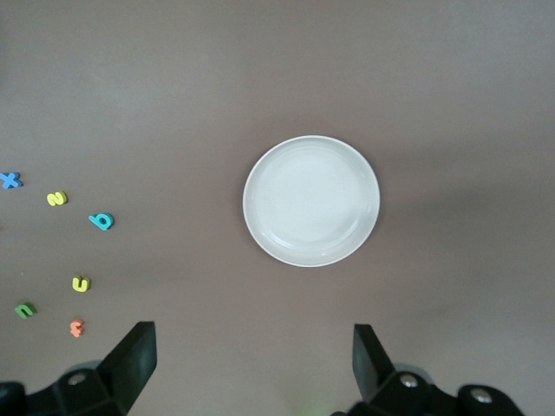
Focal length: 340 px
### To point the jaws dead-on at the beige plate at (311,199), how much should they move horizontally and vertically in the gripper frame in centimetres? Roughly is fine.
Needs 6 cm to the right and 3 cm up to point at the beige plate at (311,199).

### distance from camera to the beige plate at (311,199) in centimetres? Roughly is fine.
Maybe 51 cm.

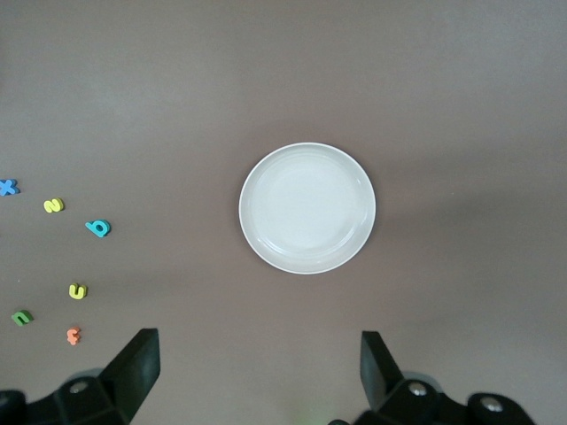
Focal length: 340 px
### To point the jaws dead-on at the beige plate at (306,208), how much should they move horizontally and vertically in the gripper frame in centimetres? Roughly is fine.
Needs 5 cm to the right and 3 cm up to point at the beige plate at (306,208).

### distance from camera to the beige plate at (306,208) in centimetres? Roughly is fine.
Maybe 52 cm.

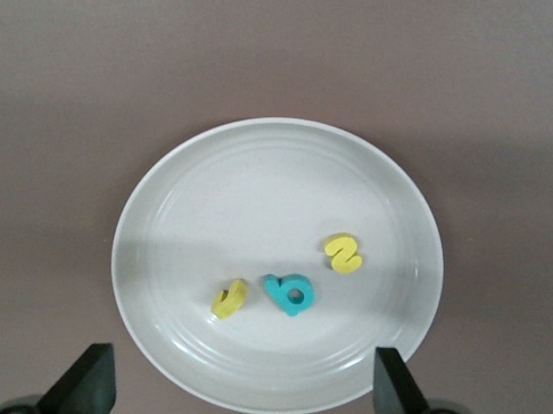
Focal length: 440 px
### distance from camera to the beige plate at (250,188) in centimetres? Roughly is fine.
Maybe 27 cm.

